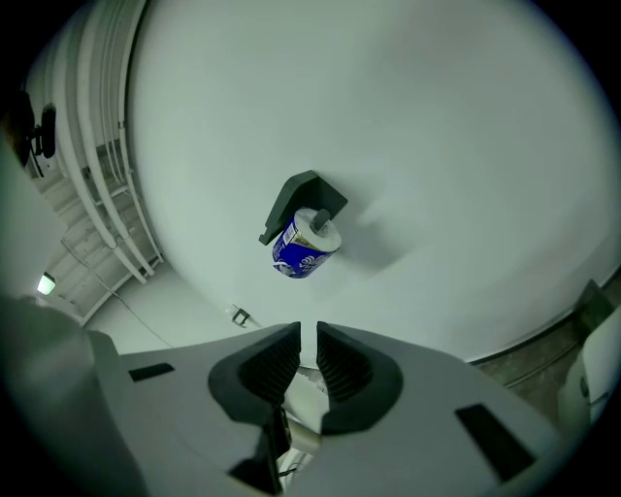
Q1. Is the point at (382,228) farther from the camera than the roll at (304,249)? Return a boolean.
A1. True

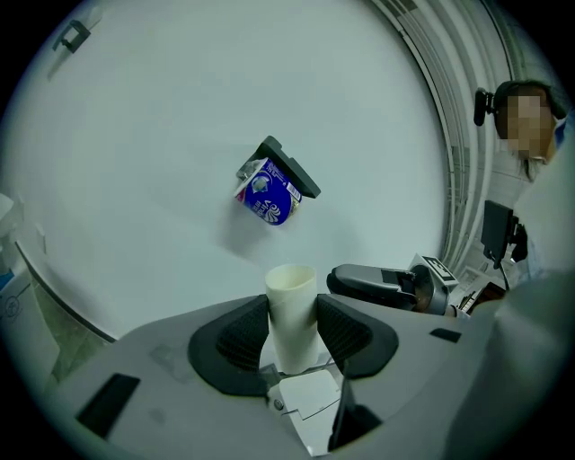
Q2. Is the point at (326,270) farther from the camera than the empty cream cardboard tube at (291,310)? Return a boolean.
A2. True

